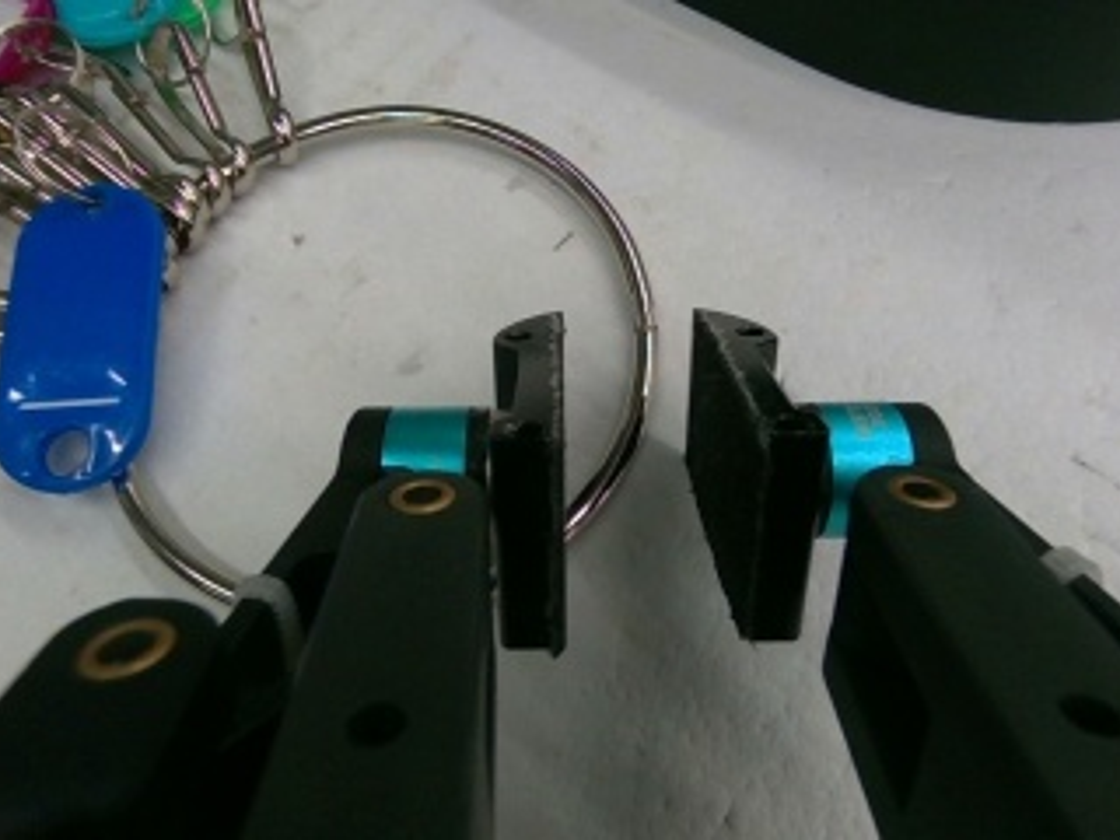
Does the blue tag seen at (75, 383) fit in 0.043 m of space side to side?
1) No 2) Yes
2)
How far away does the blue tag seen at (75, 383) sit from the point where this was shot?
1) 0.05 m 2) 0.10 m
2)
